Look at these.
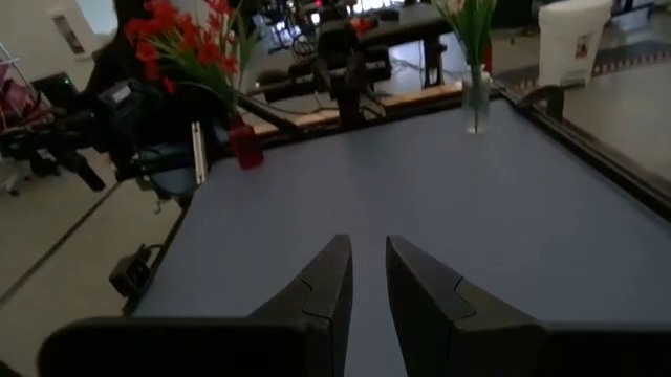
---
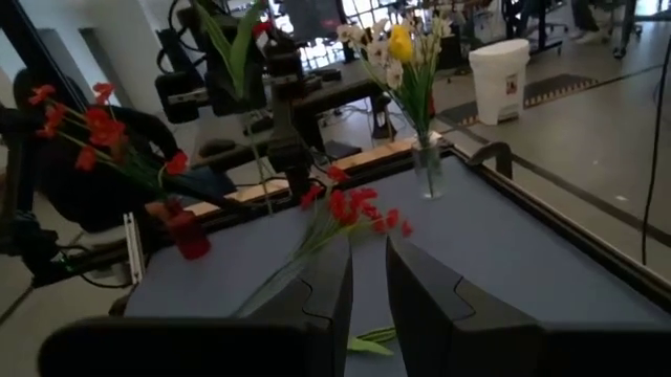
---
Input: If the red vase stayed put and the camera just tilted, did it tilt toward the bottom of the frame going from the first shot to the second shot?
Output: no
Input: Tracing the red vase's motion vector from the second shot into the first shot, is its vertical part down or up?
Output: up
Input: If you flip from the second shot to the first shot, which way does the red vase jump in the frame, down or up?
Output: up
